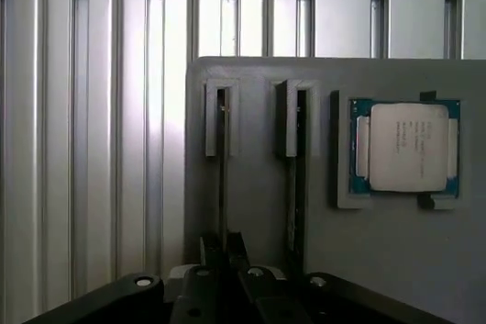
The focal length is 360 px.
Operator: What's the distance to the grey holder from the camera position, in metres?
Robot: 0.184 m
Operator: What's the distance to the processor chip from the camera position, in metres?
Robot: 0.170 m
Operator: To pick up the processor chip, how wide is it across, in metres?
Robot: 0.052 m
